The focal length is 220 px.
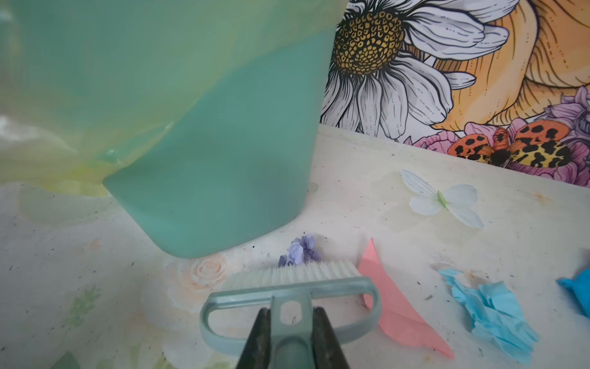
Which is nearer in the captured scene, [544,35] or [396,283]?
[396,283]

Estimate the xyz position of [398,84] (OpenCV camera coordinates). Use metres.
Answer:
(0.167, -0.149, 0.359)

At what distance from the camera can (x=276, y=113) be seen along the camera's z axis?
0.15 m

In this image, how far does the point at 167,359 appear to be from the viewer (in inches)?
6.46

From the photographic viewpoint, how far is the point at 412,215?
0.28m

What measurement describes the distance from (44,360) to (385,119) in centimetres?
49.6

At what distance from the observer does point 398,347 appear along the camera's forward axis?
177 millimetres

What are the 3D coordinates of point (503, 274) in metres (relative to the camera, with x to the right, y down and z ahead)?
(0.222, 0.090, 0.227)

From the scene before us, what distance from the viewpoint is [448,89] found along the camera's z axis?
1.110 ft

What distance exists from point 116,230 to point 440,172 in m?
0.45

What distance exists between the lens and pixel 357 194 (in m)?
0.30

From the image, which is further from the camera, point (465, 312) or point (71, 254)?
point (71, 254)

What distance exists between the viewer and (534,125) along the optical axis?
326 mm

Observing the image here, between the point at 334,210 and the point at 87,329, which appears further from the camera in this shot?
the point at 334,210

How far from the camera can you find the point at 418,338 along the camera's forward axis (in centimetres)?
18.1

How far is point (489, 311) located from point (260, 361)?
222mm

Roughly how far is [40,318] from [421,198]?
16.84 inches

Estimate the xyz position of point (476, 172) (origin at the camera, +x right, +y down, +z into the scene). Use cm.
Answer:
(28.4, -1.7, 34.4)

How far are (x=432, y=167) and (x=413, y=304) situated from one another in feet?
0.73

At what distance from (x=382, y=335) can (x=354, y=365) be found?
0.114 feet

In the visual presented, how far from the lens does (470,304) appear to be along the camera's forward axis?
0.19 m

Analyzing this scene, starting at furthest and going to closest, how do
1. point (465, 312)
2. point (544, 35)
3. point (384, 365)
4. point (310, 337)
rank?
point (544, 35) > point (465, 312) > point (384, 365) > point (310, 337)

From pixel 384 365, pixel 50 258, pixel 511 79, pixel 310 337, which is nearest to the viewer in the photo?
pixel 310 337
